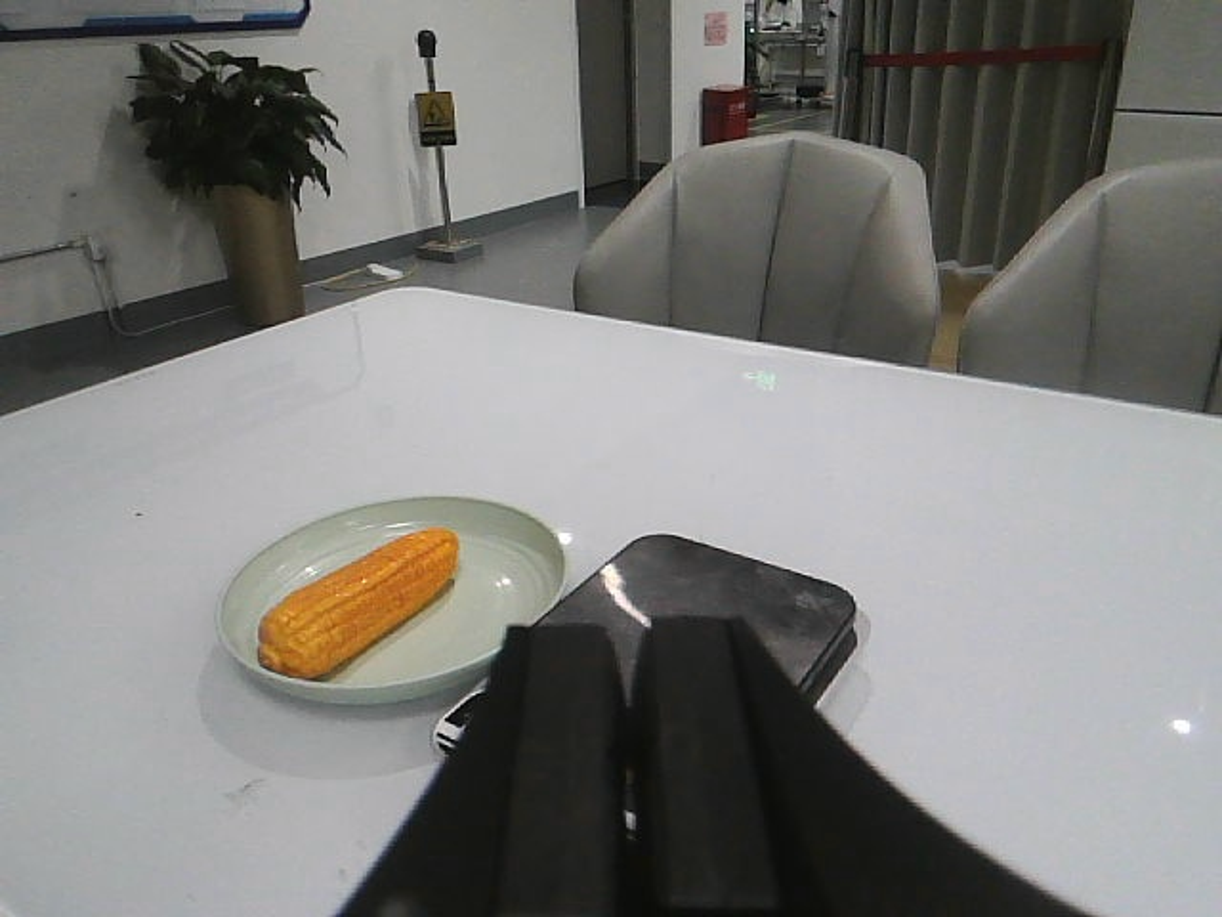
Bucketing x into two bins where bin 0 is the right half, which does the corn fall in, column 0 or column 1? column 1
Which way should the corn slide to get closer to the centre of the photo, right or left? right
